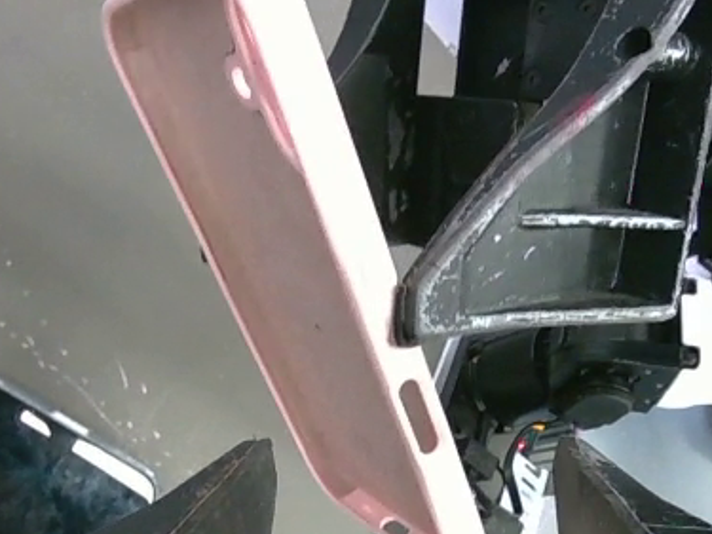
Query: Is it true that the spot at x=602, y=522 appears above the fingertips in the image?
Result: no
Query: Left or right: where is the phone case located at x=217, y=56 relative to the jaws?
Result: left
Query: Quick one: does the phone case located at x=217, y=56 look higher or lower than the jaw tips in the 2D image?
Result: higher
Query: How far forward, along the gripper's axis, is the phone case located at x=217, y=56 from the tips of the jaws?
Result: 5.8 centimetres
